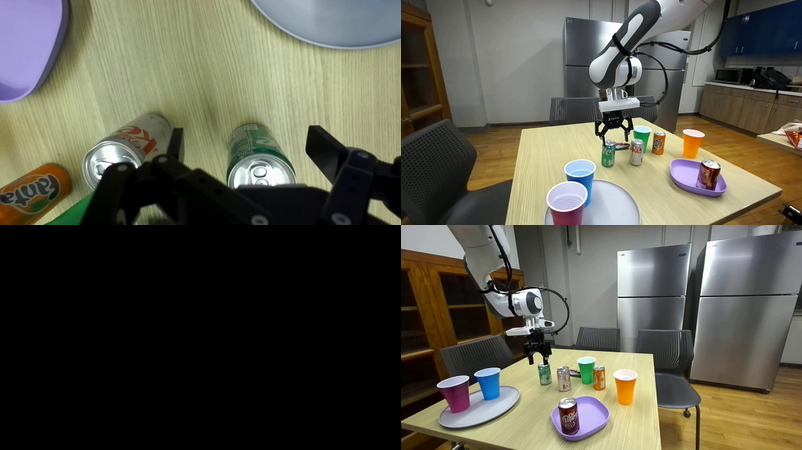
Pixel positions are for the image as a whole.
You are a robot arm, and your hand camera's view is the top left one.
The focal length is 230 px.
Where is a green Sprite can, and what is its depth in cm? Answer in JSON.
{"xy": [259, 156], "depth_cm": 18.0}
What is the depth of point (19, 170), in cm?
33.0
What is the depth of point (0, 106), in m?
0.312
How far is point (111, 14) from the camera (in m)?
0.276
